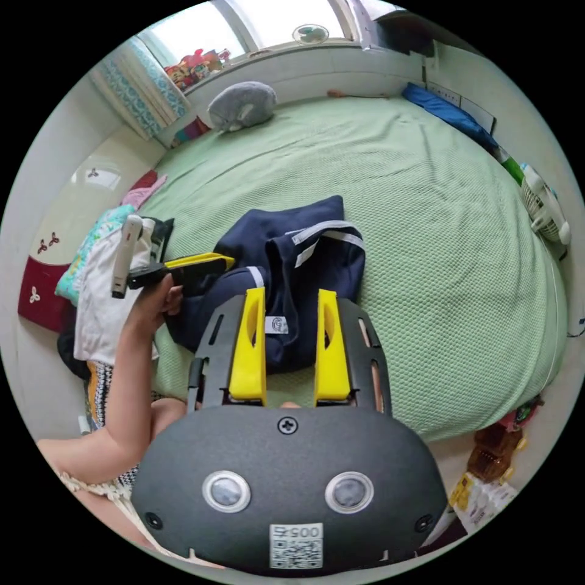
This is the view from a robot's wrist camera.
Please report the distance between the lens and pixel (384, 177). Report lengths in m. Approximately 0.288 metres.
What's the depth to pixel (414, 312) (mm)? Approximately 207 millimetres.
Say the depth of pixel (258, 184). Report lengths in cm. Approximately 38.3 centimetres.
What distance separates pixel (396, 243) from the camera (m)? Approximately 0.240 metres.
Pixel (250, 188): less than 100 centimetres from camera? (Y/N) Y.
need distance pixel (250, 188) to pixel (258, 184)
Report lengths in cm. Approximately 2.4 centimetres.
